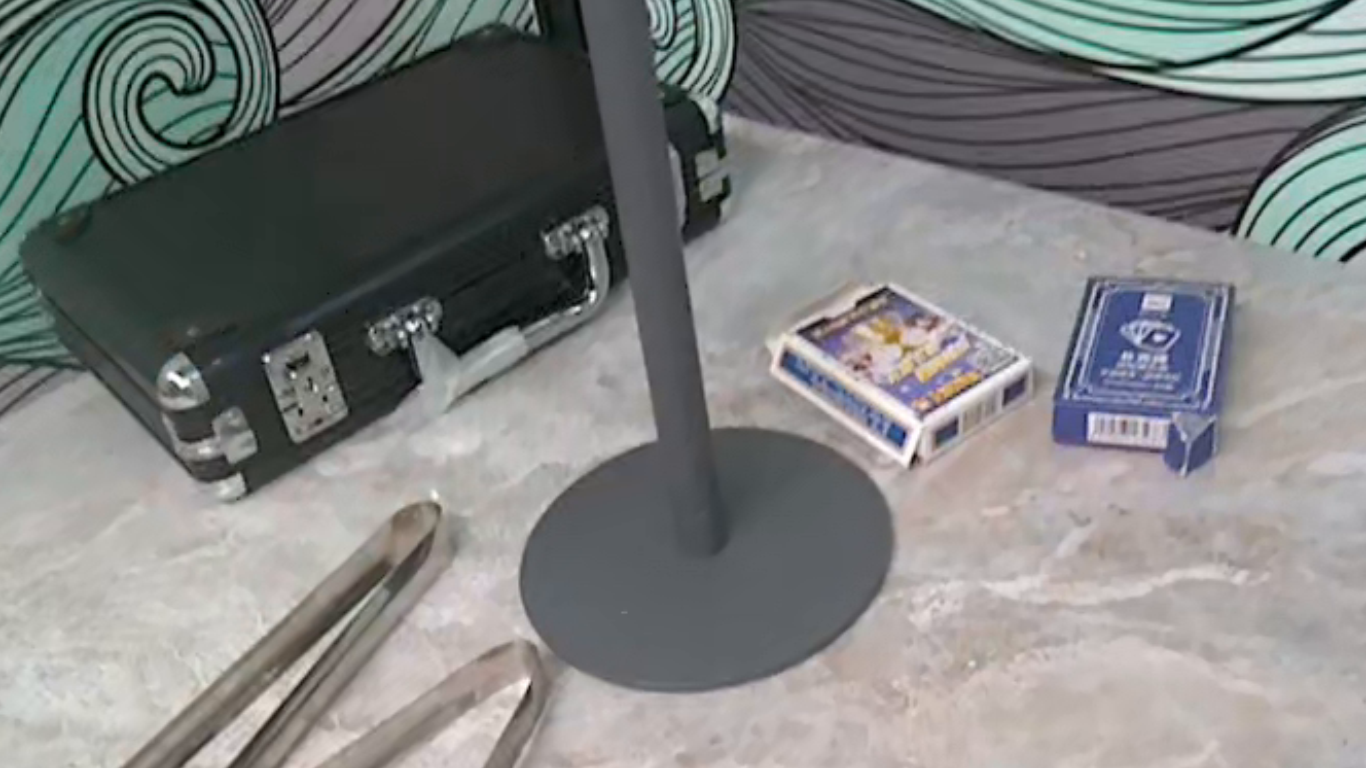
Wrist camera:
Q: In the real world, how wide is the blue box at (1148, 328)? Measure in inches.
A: 2.4 inches
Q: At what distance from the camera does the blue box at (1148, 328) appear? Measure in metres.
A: 0.571 metres
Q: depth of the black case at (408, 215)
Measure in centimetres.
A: 64.7 centimetres
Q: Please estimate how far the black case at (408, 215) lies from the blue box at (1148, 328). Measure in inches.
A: 13.1 inches
